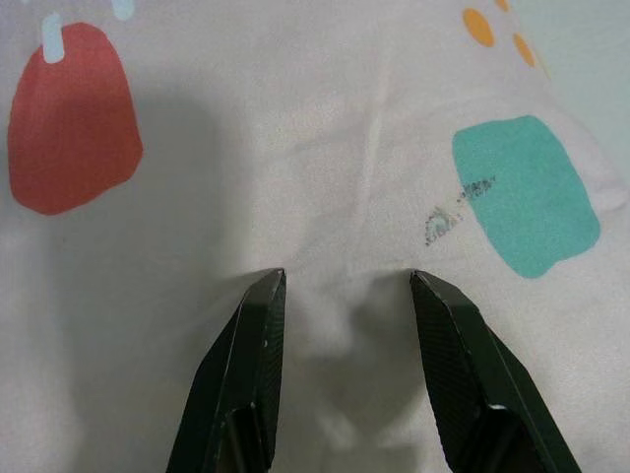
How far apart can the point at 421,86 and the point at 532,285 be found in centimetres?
7.2

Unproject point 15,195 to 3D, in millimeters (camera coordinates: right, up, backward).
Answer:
(-89, 11, -117)

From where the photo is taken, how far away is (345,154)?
0.12 metres

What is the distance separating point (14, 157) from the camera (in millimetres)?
120

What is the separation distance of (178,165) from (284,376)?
2.72 inches

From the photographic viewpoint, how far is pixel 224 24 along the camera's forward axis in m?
0.13

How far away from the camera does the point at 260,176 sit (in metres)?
0.12

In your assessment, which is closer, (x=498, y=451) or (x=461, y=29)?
(x=498, y=451)

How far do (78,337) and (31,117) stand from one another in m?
0.07

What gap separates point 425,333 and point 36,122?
131mm

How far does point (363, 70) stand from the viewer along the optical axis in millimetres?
126

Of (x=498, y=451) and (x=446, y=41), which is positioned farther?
(x=446, y=41)

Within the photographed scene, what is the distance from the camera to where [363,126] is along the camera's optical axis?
123mm

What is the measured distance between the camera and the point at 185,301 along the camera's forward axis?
113 millimetres

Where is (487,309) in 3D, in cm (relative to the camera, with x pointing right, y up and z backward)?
(5.2, -2.3, -11.8)

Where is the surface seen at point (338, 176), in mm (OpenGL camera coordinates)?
(7, 17, -119)

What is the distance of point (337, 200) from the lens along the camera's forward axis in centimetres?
11.8

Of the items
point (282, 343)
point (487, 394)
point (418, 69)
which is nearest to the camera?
point (487, 394)

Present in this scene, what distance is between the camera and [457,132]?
12.7 cm

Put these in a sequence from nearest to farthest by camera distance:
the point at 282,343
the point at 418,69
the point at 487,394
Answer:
the point at 487,394
the point at 282,343
the point at 418,69

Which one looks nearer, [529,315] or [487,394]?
[487,394]

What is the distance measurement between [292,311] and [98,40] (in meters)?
0.11

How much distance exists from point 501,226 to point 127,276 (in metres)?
0.11
